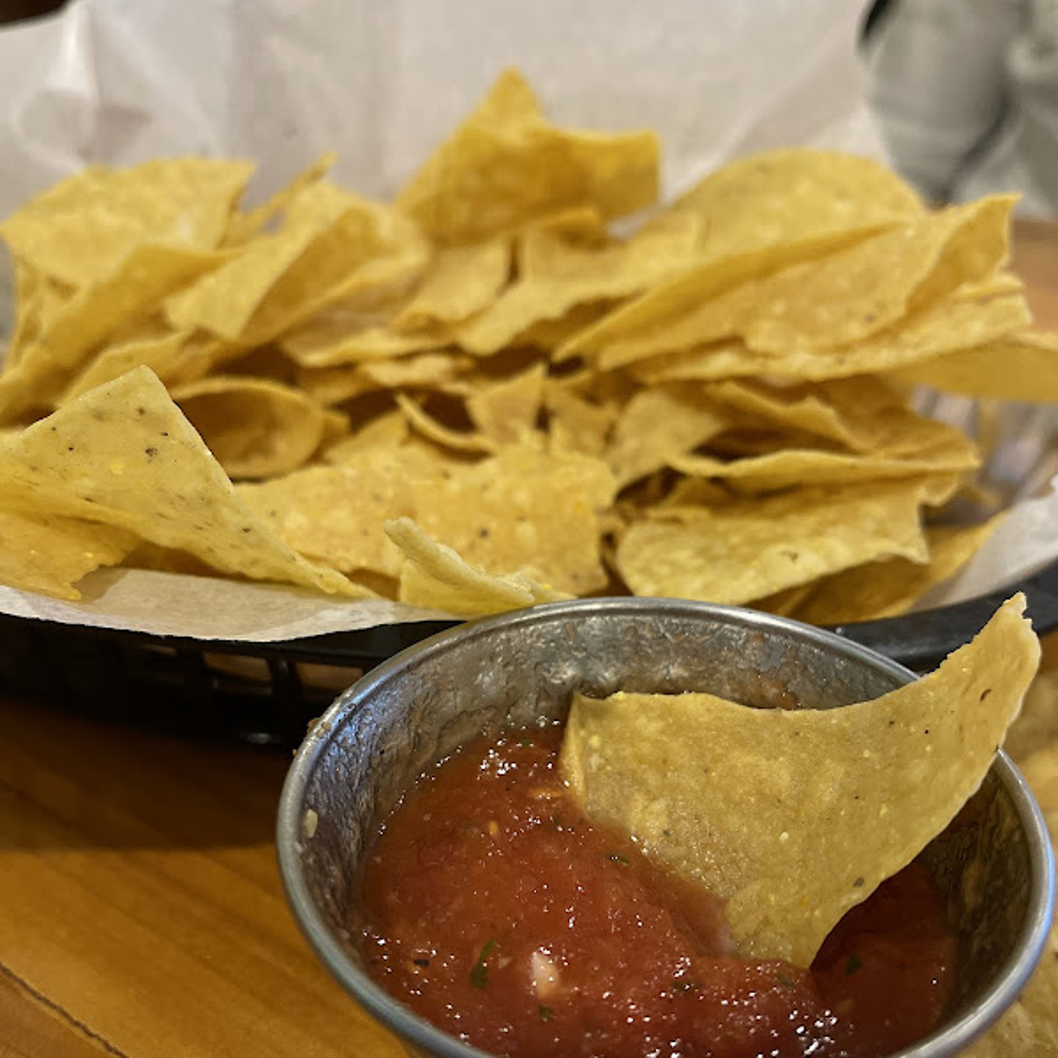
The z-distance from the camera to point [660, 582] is 246 mm.
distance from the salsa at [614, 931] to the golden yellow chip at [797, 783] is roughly 29 mm
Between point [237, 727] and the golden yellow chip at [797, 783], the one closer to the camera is the golden yellow chip at [797, 783].
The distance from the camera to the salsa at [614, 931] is 177 mm.
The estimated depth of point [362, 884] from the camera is 184 mm.
